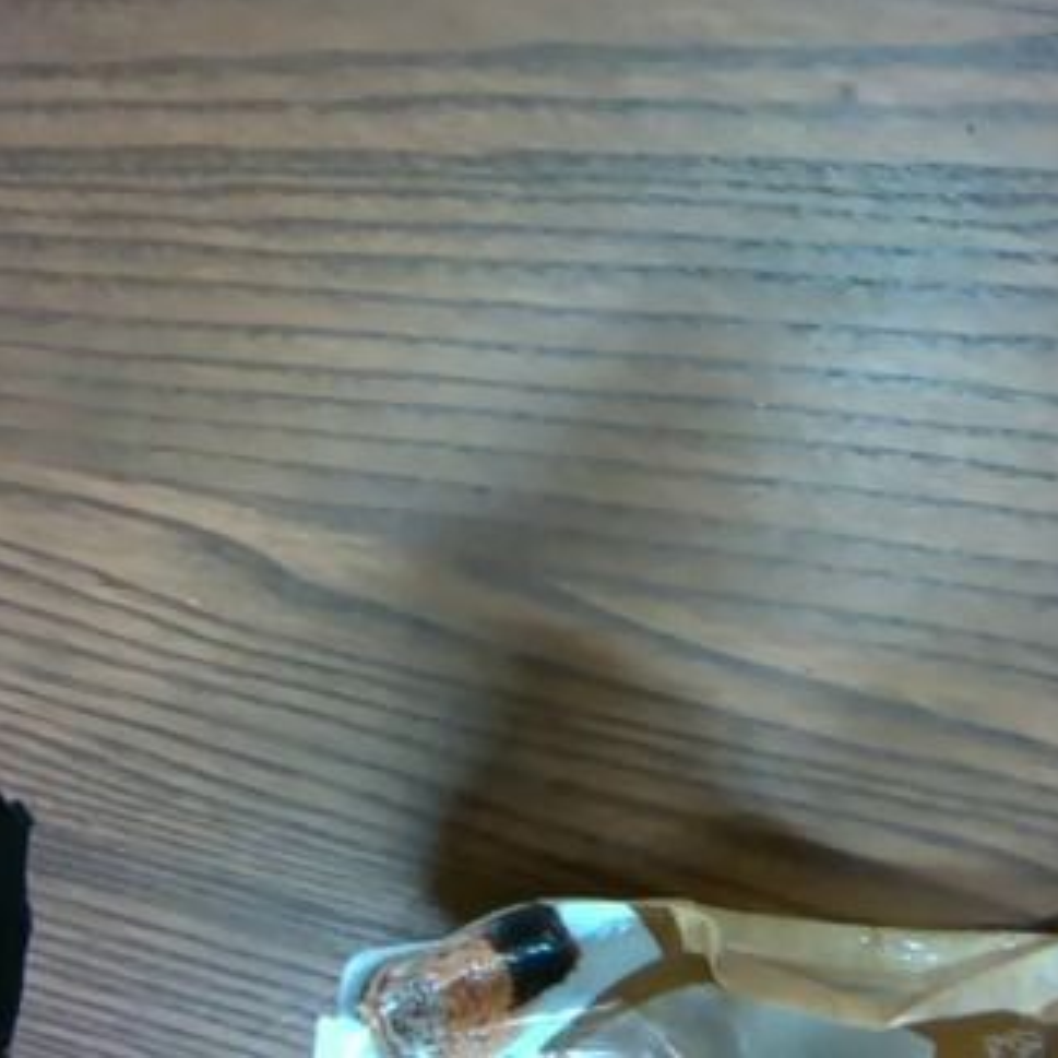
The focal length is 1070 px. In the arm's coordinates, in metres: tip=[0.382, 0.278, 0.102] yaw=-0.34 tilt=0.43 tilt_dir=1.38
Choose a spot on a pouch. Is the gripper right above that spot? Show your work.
Pouch: at (925, 977)
Where the gripper would land: (627, 645)
Error right in the picture ≈ 0.057 m
Error up in the picture ≈ -0.062 m
Picture right, in the arm's axes = (cos(yaw), sin(yaw)) = (cos(-0.34), sin(-0.34)) = (0.943, -0.333)
Picture up, in the arm's axes = (-sin(yaw), cos(yaw)) = (0.333, 0.943)
Move = error right * picture right + error up * picture up = 0.057 * (0.943, -0.333) + (-0.062) * (0.333, 0.943) = (0.033, -0.077) m
Goal = tip + move = (0.382, 0.278) + (0.033, -0.077) = (0.415, 0.201) m
Distance to move = sqrt(0.033^2 + (-0.077)^2) = 0.084 m
Lined up (within 0.02 m)? 0.084 >= 0.02, so no
